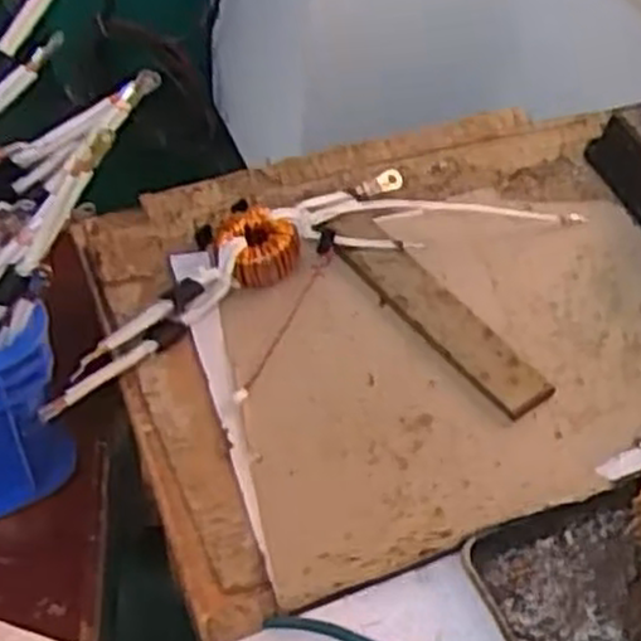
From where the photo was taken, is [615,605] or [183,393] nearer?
[615,605]

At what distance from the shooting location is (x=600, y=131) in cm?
108.3

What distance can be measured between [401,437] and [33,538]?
13.34 inches

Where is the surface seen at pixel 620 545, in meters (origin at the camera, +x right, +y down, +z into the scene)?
(0.229, 0.173, 0.717)

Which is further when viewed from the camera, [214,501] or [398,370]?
[398,370]

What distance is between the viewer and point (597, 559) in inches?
28.06

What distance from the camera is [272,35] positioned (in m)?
1.81

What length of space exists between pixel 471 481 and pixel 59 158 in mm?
425

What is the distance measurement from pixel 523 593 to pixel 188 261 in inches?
17.66

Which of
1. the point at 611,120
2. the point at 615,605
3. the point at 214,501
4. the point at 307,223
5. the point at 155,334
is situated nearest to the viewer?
the point at 615,605

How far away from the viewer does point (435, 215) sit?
3.177 feet

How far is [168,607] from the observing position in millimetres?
1469

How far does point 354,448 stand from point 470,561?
0.15 m

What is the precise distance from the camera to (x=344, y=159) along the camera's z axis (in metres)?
1.03

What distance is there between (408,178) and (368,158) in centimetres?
4.8

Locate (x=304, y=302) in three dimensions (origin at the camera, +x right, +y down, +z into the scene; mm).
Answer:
(-15, -16, 908)

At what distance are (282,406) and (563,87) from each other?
1027 mm

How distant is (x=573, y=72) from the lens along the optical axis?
160.5 centimetres

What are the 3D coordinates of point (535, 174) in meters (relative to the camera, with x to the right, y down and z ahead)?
(0.240, -0.162, 1.057)

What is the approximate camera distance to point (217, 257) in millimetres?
900

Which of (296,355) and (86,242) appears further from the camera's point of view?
(86,242)

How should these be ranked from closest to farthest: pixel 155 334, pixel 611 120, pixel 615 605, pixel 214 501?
1. pixel 615 605
2. pixel 214 501
3. pixel 155 334
4. pixel 611 120

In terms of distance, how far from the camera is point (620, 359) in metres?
0.88
